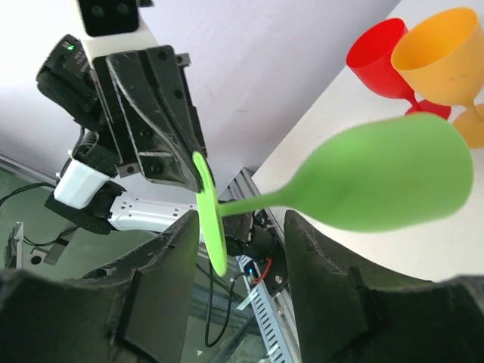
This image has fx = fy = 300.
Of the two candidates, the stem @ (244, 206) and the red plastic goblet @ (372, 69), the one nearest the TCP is the stem.
